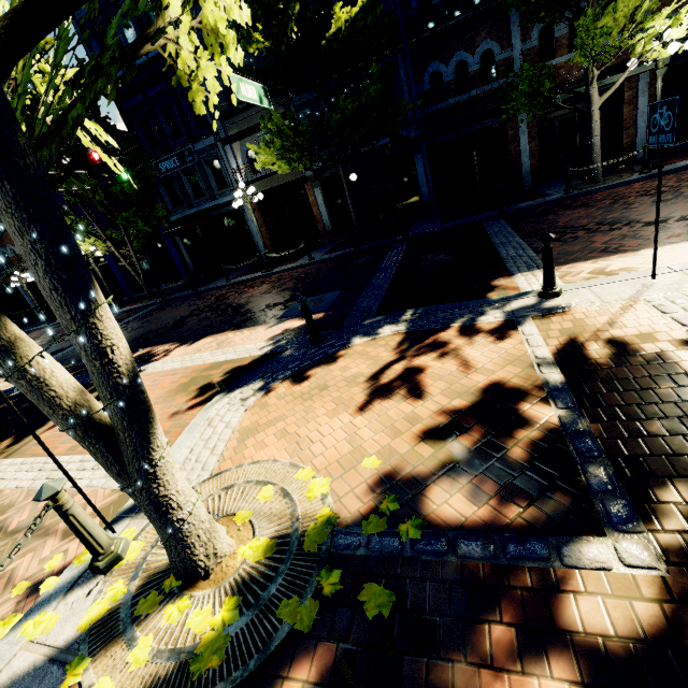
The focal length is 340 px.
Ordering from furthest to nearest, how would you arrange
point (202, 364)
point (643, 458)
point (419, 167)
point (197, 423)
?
1. point (419, 167)
2. point (202, 364)
3. point (197, 423)
4. point (643, 458)

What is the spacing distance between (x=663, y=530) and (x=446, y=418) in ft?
5.17

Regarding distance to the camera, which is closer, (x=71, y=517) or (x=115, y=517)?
(x=71, y=517)

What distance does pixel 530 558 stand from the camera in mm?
1951

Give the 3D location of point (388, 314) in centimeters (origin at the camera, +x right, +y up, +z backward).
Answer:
(82, 55, -635)

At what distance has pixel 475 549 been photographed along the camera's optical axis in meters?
2.08

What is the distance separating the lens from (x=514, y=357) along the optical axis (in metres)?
3.81

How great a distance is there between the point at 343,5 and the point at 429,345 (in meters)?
16.2

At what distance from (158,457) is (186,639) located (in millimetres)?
1111

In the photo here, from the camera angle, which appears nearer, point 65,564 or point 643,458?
point 643,458

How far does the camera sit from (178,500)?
2.29 m

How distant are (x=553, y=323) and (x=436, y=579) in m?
3.43

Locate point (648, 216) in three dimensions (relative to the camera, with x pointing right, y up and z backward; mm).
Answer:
(6361, 2659, -7180)

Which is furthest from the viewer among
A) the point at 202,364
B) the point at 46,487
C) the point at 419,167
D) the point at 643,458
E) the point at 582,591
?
the point at 419,167

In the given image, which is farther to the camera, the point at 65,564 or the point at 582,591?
the point at 65,564

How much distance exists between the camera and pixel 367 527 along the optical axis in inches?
95.1

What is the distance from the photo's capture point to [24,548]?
139 inches

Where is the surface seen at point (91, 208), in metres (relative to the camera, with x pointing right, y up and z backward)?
(-15.41, 8.31, -21.03)

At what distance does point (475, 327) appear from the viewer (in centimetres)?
473

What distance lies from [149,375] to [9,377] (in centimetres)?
600

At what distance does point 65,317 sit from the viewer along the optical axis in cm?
169

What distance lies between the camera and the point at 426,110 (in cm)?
1466

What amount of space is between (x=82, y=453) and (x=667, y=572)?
641cm
